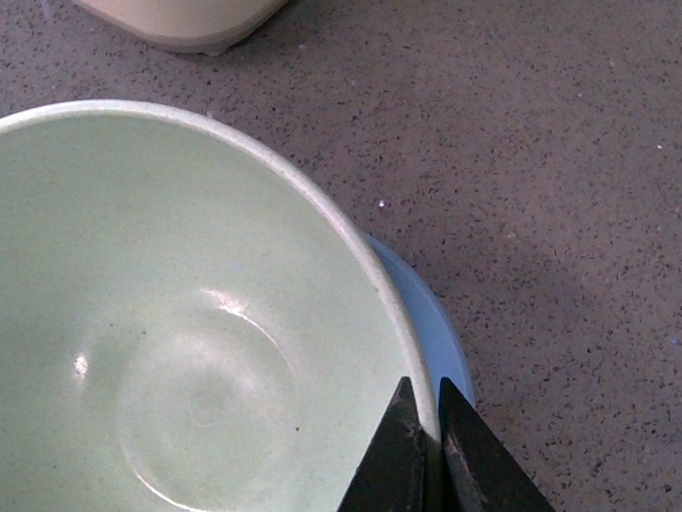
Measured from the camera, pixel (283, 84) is 28cm away.
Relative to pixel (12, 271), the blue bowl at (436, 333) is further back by 4cm.
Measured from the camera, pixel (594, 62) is 29cm away.
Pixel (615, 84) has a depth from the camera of 29cm.
